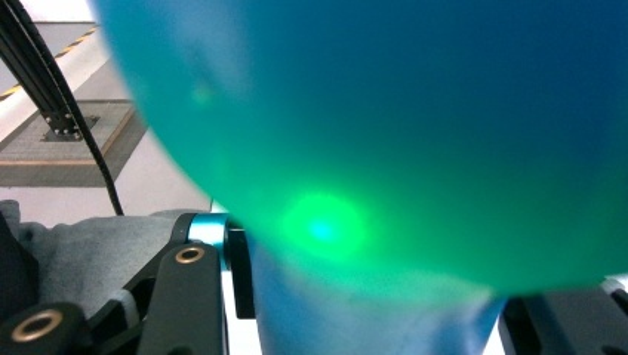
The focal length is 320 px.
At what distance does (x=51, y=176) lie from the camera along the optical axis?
3.953ft

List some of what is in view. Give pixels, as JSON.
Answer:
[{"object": "bottle", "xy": [371, 133]}]

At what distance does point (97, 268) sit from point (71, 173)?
1155 millimetres

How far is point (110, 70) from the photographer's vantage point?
186.6cm

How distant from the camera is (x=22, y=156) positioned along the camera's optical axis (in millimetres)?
1283

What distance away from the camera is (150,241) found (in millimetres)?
333

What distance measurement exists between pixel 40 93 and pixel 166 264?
1.58m

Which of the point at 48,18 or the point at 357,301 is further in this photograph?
the point at 48,18

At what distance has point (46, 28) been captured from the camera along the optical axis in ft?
7.94

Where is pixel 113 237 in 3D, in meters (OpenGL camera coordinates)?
(-0.207, -0.063, -0.331)

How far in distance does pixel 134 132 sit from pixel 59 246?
127.4cm

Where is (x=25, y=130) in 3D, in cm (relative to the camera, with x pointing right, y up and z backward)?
(-126.7, 20.3, -140.8)

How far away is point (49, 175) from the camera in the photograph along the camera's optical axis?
1209 millimetres

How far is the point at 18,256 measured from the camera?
253 millimetres

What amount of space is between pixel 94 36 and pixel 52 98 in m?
1.33

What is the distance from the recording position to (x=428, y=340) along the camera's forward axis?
68mm

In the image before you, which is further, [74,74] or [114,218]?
[74,74]
